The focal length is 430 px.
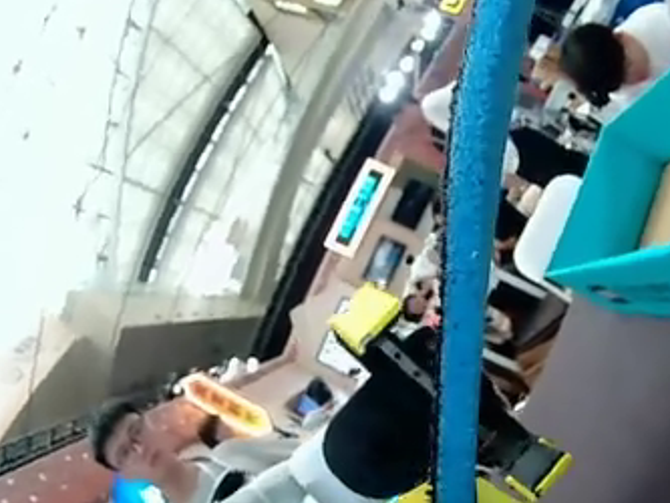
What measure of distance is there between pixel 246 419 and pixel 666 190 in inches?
190.51

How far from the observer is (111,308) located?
201.93 inches

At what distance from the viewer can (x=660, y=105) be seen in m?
0.453

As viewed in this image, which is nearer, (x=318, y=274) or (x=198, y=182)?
(x=198, y=182)

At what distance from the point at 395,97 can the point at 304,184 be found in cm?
214.9

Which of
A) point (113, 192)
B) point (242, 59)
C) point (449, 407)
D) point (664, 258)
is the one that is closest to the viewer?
point (449, 407)

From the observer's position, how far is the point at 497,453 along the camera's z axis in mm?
206

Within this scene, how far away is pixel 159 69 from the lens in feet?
15.548

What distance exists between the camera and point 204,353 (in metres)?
7.054

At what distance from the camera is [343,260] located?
7399 mm

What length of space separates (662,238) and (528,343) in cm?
197.4

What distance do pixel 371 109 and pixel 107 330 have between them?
17.715 ft

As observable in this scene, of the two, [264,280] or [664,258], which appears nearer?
[664,258]

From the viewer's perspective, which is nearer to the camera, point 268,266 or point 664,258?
point 664,258

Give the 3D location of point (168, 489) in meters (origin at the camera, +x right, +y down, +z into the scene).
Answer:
(-0.474, 0.565, 0.914)

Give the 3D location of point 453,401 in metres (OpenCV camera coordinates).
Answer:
(0.017, 0.022, 0.059)

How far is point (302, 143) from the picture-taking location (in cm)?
691.5

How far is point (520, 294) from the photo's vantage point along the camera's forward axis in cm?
262.5

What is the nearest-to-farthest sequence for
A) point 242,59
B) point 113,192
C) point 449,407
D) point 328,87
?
point 449,407
point 113,192
point 242,59
point 328,87

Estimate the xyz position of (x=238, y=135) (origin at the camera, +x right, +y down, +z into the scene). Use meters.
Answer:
(-1.593, -1.828, 6.461)

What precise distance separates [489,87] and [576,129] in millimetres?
3998

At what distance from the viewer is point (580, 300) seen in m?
0.749

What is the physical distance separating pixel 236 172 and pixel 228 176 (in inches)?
6.56
